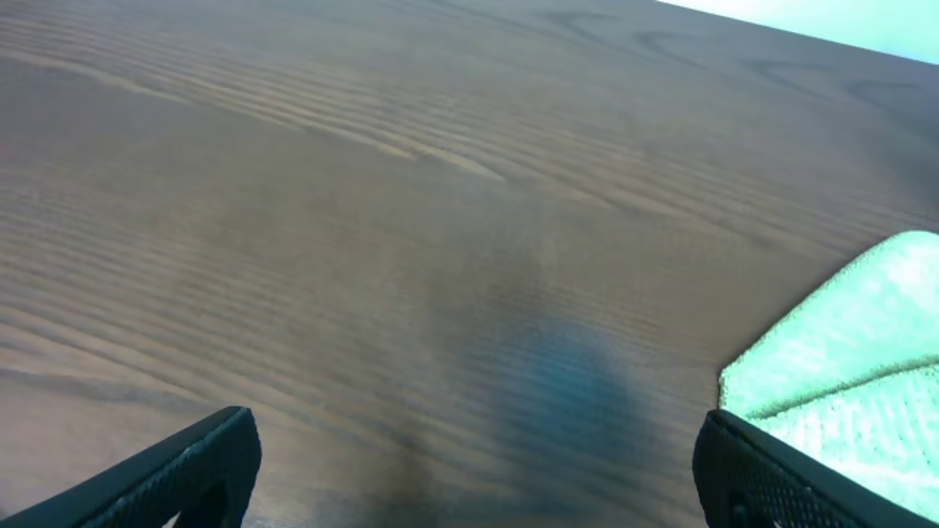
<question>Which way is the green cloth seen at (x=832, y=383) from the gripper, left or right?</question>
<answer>right</answer>
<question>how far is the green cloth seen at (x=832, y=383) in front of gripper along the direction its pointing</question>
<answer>12.3cm</answer>
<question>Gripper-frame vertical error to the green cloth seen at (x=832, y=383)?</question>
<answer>down: 9.1cm</answer>
